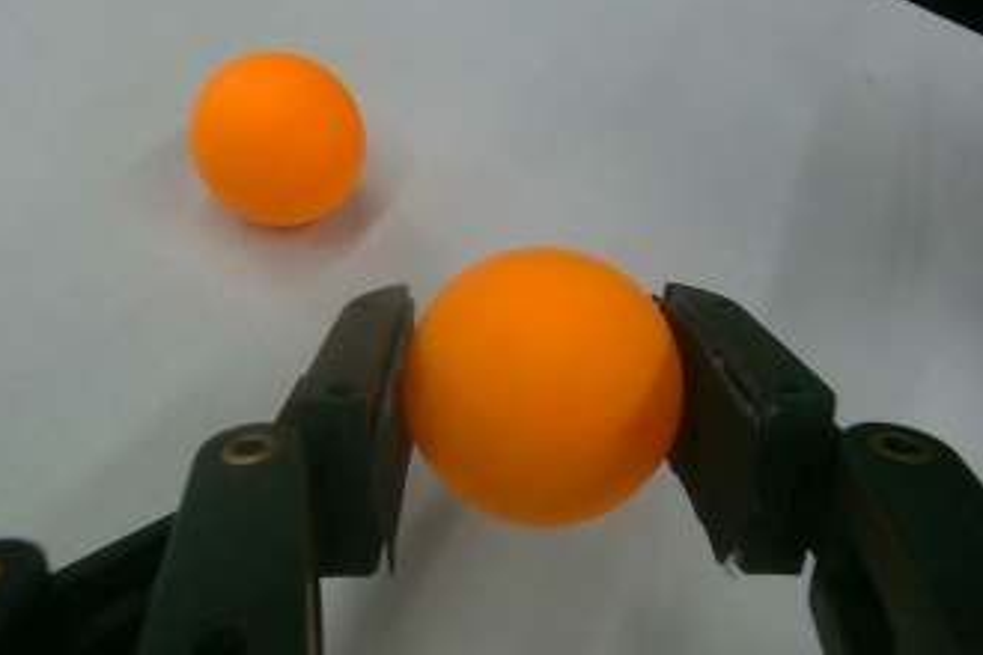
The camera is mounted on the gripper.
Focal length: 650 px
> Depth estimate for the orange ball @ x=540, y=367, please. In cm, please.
Around 6.9 centimeters.
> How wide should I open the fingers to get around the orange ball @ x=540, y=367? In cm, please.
Around 3.3 centimeters, I'd say.
